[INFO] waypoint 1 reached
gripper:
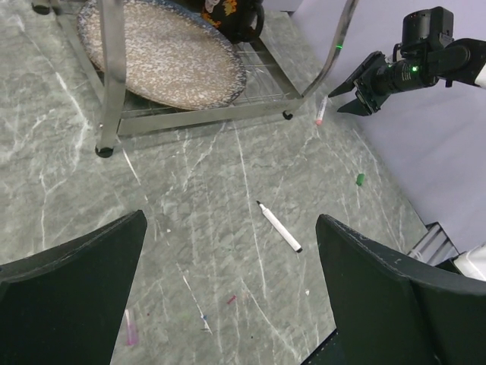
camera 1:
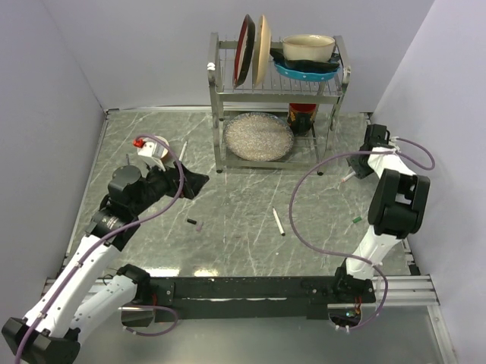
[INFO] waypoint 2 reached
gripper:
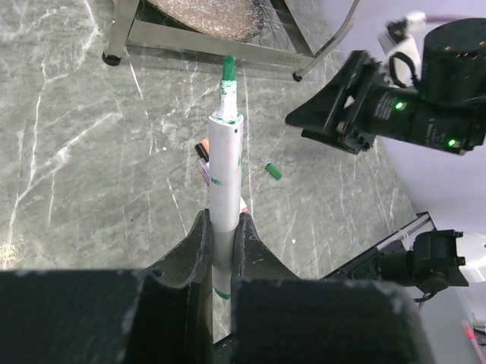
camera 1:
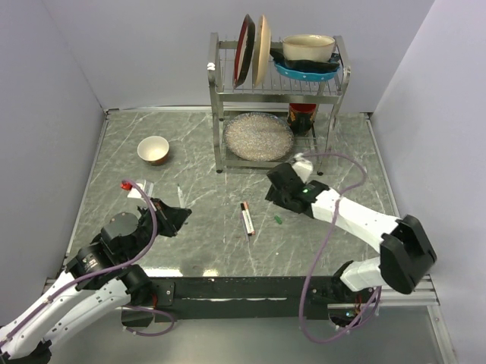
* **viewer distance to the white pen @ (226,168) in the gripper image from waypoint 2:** 11 cm
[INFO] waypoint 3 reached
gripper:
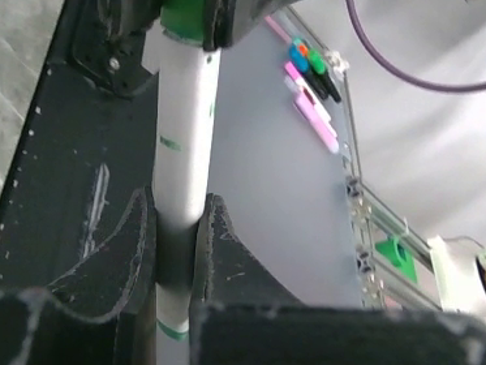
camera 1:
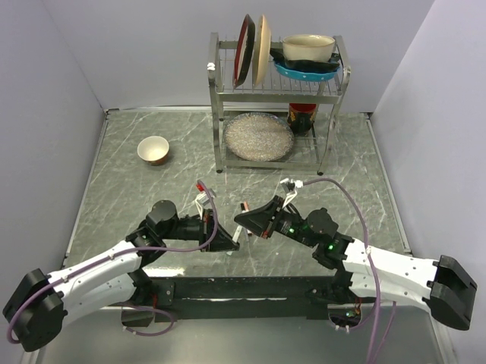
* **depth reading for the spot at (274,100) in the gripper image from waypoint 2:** 57 cm
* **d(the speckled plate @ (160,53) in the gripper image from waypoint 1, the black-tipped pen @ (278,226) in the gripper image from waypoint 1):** 35 cm
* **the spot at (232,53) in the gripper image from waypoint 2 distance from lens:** 48 cm
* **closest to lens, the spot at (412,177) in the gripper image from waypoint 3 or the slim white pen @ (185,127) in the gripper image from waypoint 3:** the slim white pen @ (185,127) in the gripper image from waypoint 3
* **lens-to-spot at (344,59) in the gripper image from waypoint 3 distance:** 103 cm
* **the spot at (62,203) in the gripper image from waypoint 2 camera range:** 31 cm
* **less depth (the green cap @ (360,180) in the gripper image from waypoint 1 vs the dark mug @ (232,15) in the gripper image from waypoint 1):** the dark mug
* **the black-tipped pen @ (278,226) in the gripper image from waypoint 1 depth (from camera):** 50 cm
